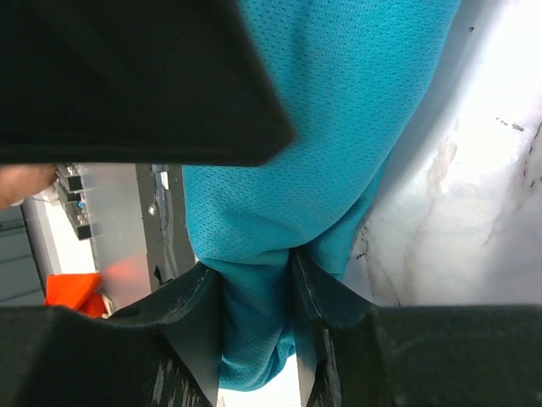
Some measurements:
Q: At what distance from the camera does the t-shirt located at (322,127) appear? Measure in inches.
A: Approx. 3.4 in.
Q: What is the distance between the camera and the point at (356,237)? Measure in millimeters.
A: Approx. 132 mm.
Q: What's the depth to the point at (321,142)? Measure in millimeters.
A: Approx. 88 mm.
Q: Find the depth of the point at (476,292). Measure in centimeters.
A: Approx. 9.9 cm.
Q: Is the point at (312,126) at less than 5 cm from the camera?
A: No.
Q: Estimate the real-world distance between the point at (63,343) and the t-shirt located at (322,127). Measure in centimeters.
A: Approx. 7.1 cm.
